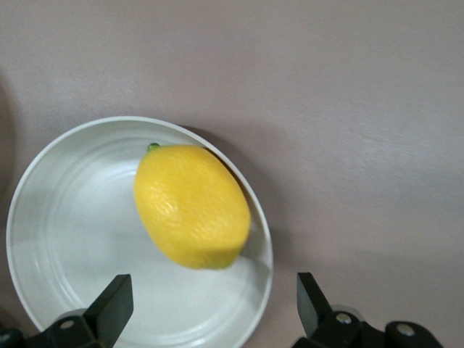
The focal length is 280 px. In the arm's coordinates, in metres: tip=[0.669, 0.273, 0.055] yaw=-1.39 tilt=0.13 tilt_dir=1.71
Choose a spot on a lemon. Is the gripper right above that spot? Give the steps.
Lemon: pixel (192, 206)
Going straight down, the gripper lands at: (216, 274)
Gap right in the image ≈ -0.010 m
Gap up in the image ≈ 0.044 m
Image right, in the arm's axes = (cos(yaw), sin(yaw)) = (cos(-1.39), sin(-1.39)) = (0.180, -0.984)
Image up, in the arm's axes = (-sin(yaw), cos(yaw)) = (0.984, 0.180)
Move = gap right * image right + gap up * image up = -0.010 * (0.180, -0.984) + 0.044 * (0.984, 0.180) = (0.041, 0.018) m
New position = tip + move = (0.669, 0.273) + (0.041, 0.018) = (0.710, 0.291) m
Distance to move = sqrt(0.041^2 + 0.018^2) = 0.045 m
Lined up (within 0.02 m)? 0.045 >= 0.02, so no
